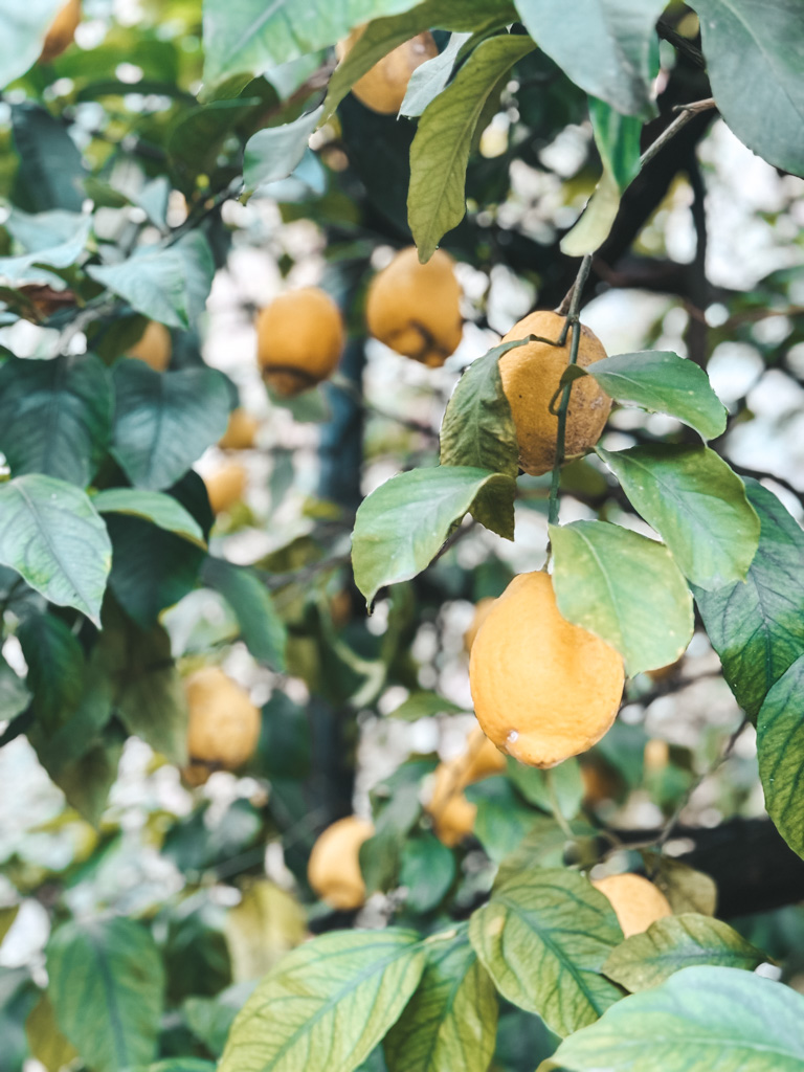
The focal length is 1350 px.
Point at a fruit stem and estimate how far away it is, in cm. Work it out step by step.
Position in the image: (565, 395)
Endpoints: (550, 523), (588, 253)
Size in the image = sqrt((588 - 550)^2 + (523 - 253)^2) = 273 px
Physical size ≈ 12.3 cm
Depth = focal length * physical size / size in the image = 1350 * 12.3 / 273 = 60.8 cm
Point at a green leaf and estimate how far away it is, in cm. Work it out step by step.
Position in the image: (454, 139)
Endpoints: (420, 260), (495, 37)
Size in the image = sqrt((495 - 420)^2 + (260 - 37)^2) = 235 px
Physical size ≈ 10.3 cm
Depth = focal length * physical size / size in the image = 1350 * 10.3 / 235 = 59.2 cm
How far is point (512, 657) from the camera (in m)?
0.578
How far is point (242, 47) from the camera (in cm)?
48.3
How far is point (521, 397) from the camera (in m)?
0.643
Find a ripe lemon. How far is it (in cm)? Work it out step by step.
Position in the image: (542, 677)
Endpoints: (515, 577), (566, 757)
Size in the image = sqrt((566 - 515)^2 + (757 - 577)^2) = 187 px
Physical size ≈ 8.1 cm
Depth = focal length * physical size / size in the image = 1350 * 8.1 / 187 = 58.5 cm
